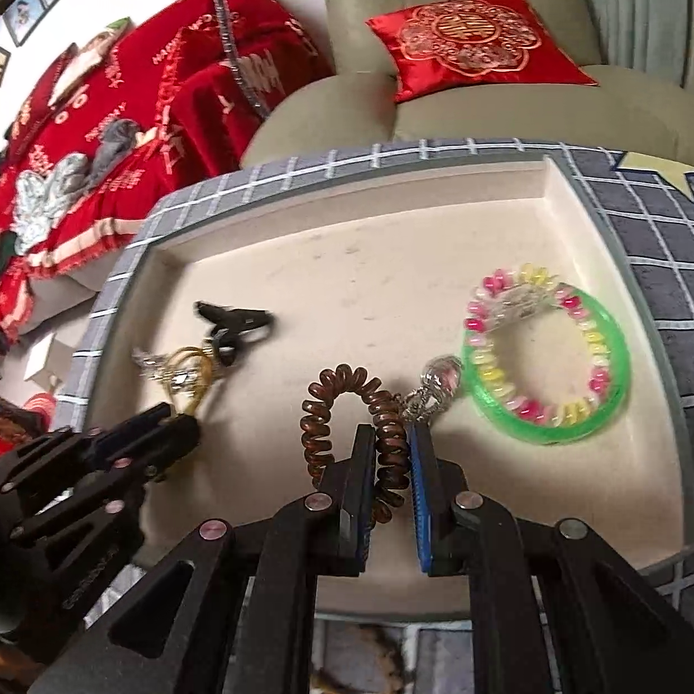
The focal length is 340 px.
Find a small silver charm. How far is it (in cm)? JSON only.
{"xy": [435, 384], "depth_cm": 13.6}
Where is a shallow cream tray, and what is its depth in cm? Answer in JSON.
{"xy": [343, 203], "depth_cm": 19.5}
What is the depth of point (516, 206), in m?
0.188
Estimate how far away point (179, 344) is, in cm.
19.0
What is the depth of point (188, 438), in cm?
14.1
